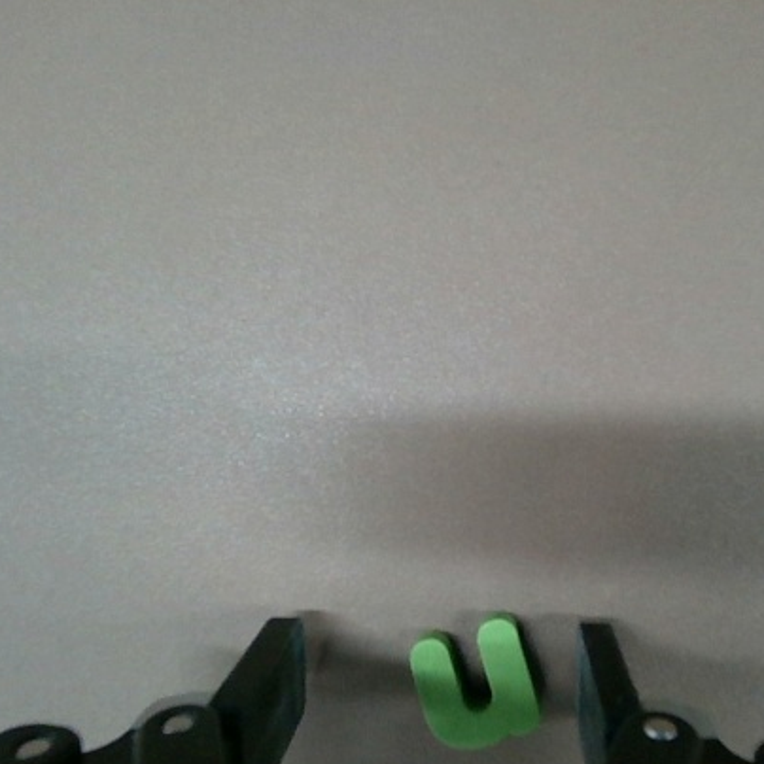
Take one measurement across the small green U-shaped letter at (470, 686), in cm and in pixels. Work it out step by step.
True size ≈ 2.3 cm
Endpoints: (420, 702), (529, 668)
Size in the image = √((529 - 420)² + (702 - 668)²) = 114 px
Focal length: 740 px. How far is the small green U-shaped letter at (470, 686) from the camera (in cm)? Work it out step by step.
Depth = focal length · true size / size in the image = 740 · 2.3 / 114 = 14.9 cm
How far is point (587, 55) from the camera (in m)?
0.165
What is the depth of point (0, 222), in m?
0.169
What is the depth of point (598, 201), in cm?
16.3
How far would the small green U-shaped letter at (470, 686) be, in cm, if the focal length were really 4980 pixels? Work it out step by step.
Depth = focal length · true size / size in the image = 4980 · 2.3 / 114 = 100.5 cm
